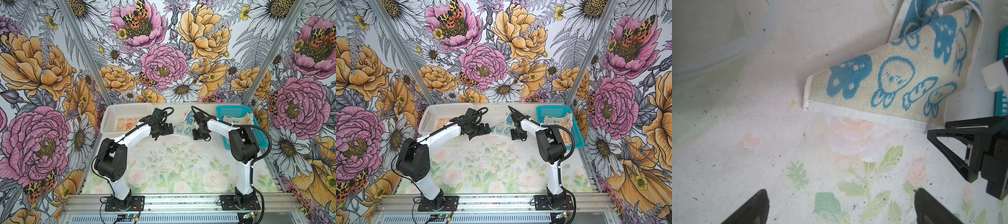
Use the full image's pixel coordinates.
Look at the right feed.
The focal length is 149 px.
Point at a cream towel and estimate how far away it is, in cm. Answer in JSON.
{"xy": [900, 78], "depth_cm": 19.8}
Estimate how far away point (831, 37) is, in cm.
18.9
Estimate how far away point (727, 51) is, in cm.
15.1
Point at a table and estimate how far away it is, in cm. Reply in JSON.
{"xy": [750, 147], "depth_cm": 16.4}
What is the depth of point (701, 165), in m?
0.149
